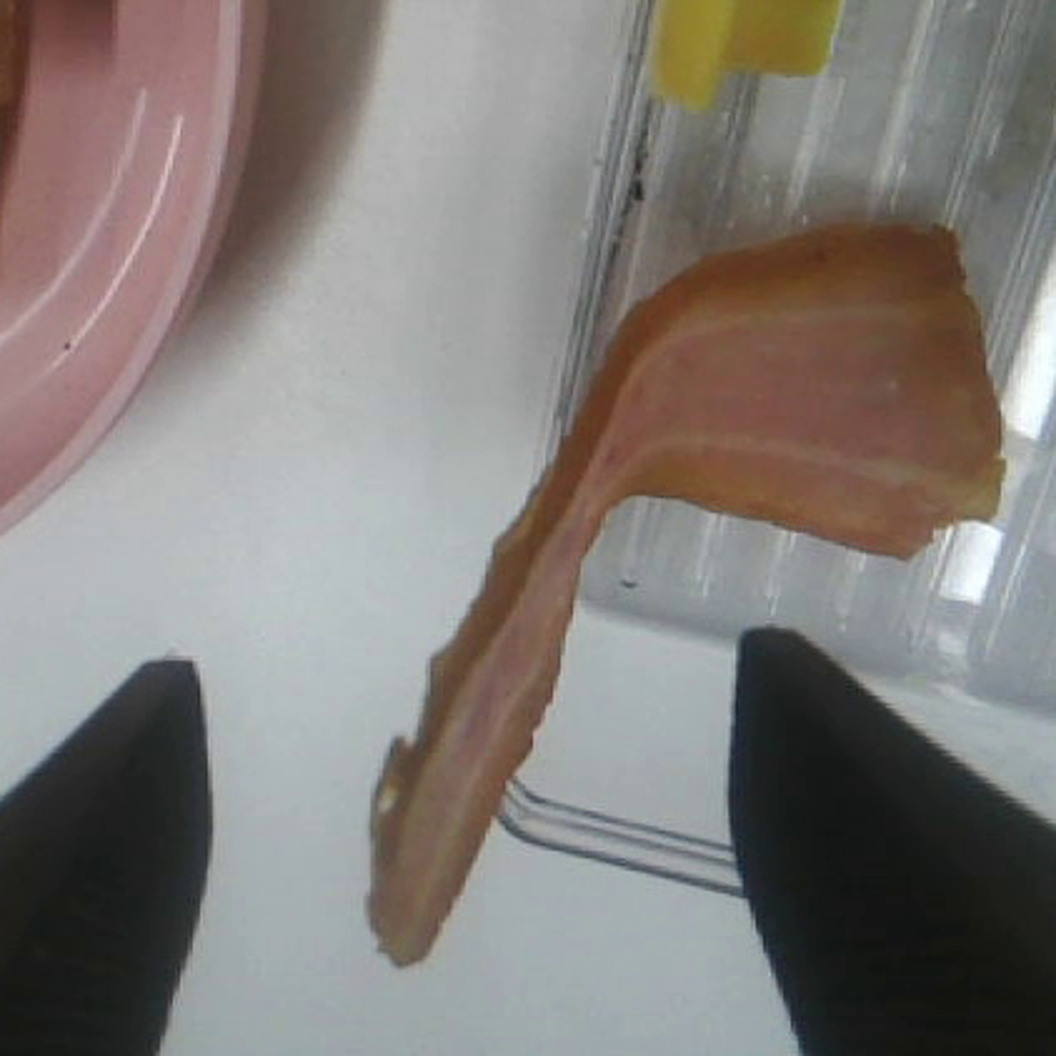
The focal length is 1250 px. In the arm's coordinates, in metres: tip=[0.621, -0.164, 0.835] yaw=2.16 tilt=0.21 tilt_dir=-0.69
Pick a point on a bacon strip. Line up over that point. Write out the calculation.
Bacon strip: pixel (799, 386)
Where the gripper would land: (447, 736)
Error right in the picture ≈ 0.037 m
Error up in the picture ≈ 0.010 m
Picture right, in the arm's axes = (cos(yaw), sin(yaw)) = (cos(2.16), sin(2.16)) = (-0.556, 0.831)
Picture up, in the arm's axes = (-sin(yaw), cos(yaw)) = (-0.831, -0.556)
Move = error right × picture right + error up × picture up = 0.037 × (-0.556, 0.831) + 0.010 × (-0.831, -0.556) = (-0.029, 0.025) m
Goal = tip + move = (0.621, -0.164) + (-0.029, 0.025) = (0.592, -0.139) m
Distance to move = √((-0.029)² + 0.025²) = 0.038 m
Lined up before moving (within 0.02 m)? 0.038 ≥ 0.02, so no
